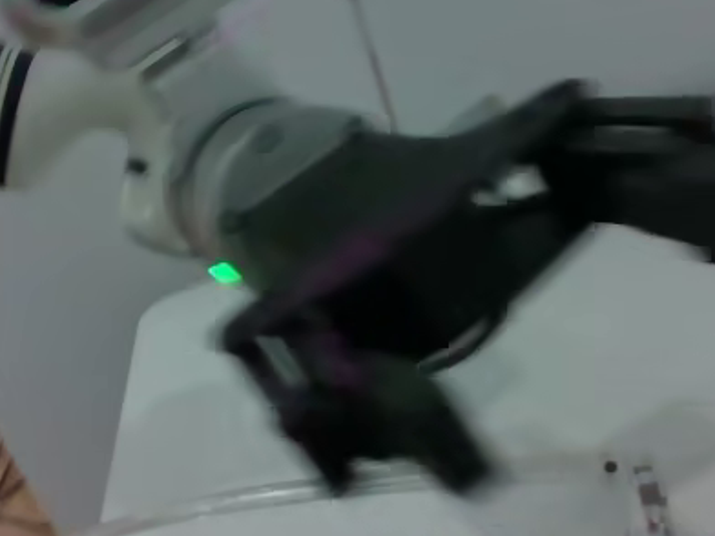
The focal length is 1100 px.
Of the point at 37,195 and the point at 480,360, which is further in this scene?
the point at 37,195

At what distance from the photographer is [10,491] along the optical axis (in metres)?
1.952

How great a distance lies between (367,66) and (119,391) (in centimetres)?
32.3

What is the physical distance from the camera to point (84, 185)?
778mm

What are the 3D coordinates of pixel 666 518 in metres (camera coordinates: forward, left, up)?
(0.476, -0.132, -0.107)

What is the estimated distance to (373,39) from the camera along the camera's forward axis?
2.464 ft

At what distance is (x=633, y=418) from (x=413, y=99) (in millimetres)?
319

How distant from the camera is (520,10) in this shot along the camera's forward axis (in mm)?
755

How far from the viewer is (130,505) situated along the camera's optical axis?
0.595 metres

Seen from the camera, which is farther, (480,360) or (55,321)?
(55,321)

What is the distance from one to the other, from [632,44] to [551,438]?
0.348m

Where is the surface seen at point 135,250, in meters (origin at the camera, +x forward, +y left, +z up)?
(0.807, 0.162, 0.013)

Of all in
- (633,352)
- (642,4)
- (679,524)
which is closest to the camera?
(679,524)

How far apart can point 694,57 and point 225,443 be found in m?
0.433

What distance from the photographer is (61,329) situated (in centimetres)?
83.3

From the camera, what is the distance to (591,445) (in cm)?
53.1

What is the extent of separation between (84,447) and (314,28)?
1.275 feet

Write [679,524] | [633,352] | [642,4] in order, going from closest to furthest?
[679,524]
[633,352]
[642,4]

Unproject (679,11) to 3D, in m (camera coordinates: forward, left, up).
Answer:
(0.769, -0.222, 0.177)

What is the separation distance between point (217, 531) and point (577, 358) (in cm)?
20.9

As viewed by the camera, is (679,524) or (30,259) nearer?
(679,524)

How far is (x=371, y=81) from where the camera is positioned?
76.5 cm

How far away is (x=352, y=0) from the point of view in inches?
28.97
